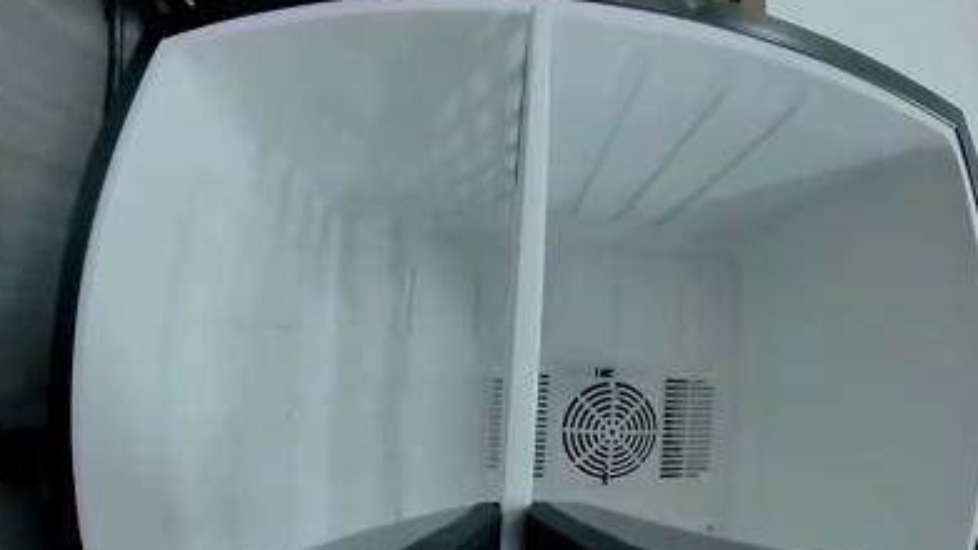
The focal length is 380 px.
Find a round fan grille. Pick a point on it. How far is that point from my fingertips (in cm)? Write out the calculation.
Where the fingertips would meet: at (531, 495), depth ≈ 11.0 cm
Round fan grille: at (609, 428), depth ≈ 30.0 cm
Forward = object depth − fingertip depth = 30.0 − 11.0 = 19.0 cm
Right of the fingertips ≈ 7.8 cm
Down from the fingertips ≈ 3.5 cm
Straight-line distance = √(forward² + right² + down²) = √(19.0² + 7.8² + 3.5²) = 20.8 cm
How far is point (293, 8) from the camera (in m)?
0.115
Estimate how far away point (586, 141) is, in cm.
19.4
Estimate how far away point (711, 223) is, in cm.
28.1
